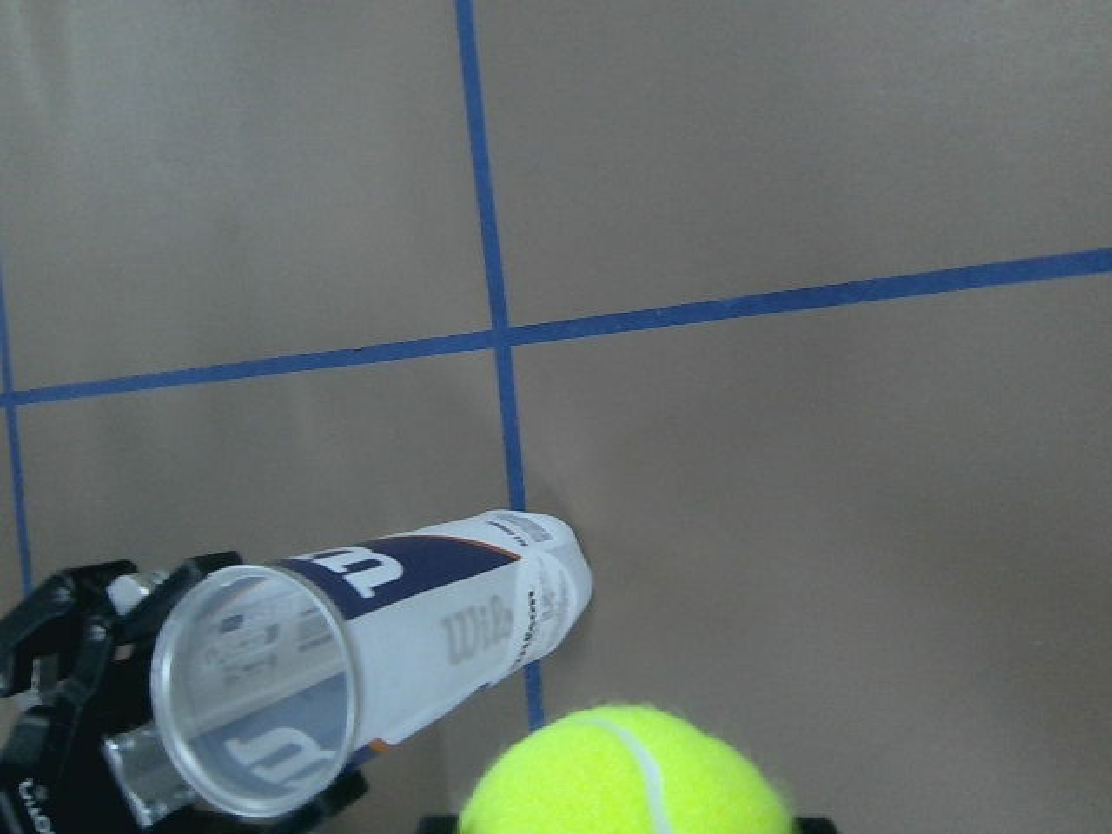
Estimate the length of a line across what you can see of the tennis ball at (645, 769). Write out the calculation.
Physical size ≈ 5.0 cm
Edge pixels: (490, 769), (756, 769)
Size in pixels = 756 − 490 = 266 px
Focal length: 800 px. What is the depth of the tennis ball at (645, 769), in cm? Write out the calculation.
Depth = focal length × physical size ÷ size in pixels = 800 × 5.0 ÷ 266 = 15.0 cm
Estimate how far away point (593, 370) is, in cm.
42.4
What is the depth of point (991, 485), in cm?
35.7
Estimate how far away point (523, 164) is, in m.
0.433
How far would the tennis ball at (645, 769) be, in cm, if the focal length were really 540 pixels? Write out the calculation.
Depth = focal length × physical size ÷ size in pixels = 540 × 5.0 ÷ 266 = 10.2 cm
